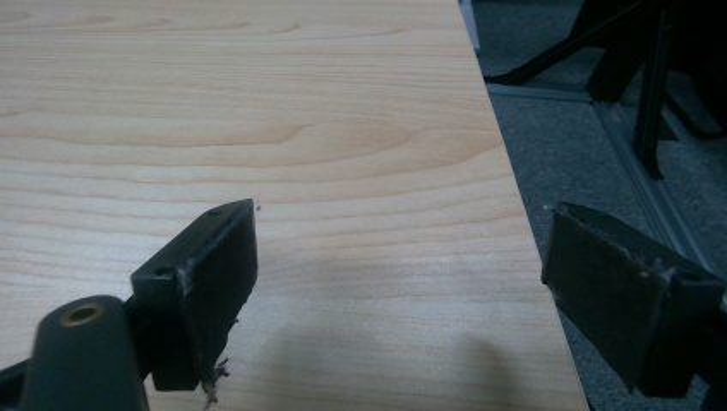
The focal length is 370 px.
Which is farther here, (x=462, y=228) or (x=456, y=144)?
(x=456, y=144)

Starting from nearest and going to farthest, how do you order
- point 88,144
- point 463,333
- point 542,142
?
point 463,333 < point 88,144 < point 542,142

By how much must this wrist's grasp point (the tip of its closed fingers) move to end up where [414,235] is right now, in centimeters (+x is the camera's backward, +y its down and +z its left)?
(-2.8, 0.5, -1.0)

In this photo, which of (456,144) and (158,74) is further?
(158,74)

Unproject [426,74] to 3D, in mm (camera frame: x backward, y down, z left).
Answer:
(-209, -74, -36)

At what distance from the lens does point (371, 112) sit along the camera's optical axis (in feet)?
0.61

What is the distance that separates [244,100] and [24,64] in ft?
0.41

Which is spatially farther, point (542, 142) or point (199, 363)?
point (542, 142)

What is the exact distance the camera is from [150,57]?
20.8 centimetres

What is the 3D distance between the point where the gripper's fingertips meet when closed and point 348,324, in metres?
0.04

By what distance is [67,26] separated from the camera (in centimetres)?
22.5

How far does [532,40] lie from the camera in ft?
4.58

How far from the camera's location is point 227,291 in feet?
0.25

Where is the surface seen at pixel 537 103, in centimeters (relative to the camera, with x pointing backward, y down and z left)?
(-123.9, -34.0, -58.3)

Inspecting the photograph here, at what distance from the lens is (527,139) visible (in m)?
1.13

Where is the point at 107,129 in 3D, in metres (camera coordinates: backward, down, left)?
(-0.170, -0.035, 0.117)

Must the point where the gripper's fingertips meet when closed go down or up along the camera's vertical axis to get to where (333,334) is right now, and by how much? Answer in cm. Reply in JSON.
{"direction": "down", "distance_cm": 3.4}

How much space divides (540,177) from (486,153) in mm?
972

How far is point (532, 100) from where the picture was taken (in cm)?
124.8

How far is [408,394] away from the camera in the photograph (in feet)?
0.35

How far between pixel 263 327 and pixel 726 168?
1.43 m

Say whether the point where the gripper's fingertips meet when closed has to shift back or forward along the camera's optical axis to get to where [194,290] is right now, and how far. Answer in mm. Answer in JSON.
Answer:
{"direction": "back", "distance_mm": 48}

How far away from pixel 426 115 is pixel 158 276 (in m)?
0.15

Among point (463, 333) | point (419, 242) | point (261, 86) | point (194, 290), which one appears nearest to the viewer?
point (194, 290)

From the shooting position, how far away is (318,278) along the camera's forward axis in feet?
0.42

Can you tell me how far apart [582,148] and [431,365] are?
1200mm

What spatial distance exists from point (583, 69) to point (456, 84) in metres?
1.42
